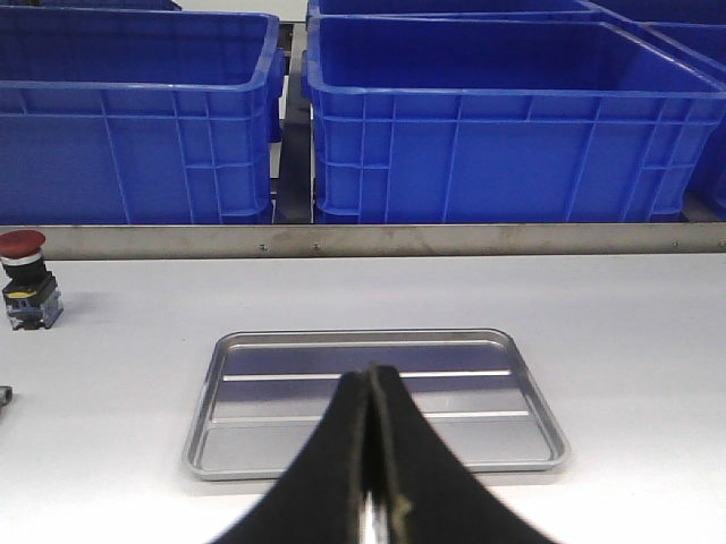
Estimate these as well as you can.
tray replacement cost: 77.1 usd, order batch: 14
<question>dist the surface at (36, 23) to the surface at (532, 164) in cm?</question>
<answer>66.6</answer>
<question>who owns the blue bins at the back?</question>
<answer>i can't tell who owns them from the photo.</answer>
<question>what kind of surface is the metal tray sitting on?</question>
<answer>it's sitting on a plain white surface, like a tabletop.</answer>
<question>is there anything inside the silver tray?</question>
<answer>no, the tray looks empty, with nothing resting in it.</answer>
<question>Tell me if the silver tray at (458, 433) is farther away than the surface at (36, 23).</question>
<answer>nope</answer>
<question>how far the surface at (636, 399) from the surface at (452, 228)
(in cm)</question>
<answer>25.7</answer>
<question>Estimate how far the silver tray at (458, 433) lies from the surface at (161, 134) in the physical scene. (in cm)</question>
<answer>38.0</answer>
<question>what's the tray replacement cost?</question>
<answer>the tray replacement cost is 77.1 usd.</answer>
